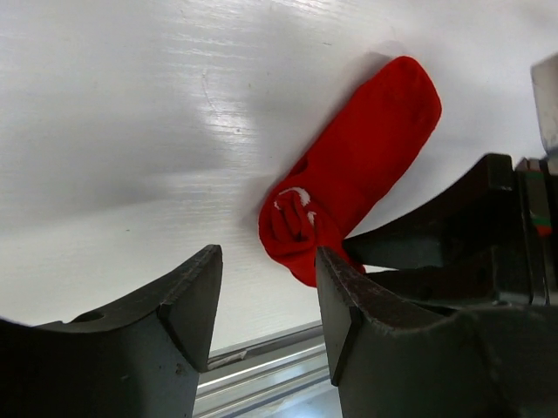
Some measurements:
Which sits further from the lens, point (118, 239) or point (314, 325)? Point (314, 325).
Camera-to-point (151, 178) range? About 15.9 centimeters.
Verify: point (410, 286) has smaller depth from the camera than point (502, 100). Yes.
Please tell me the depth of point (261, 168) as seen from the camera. About 18.5 centimeters.
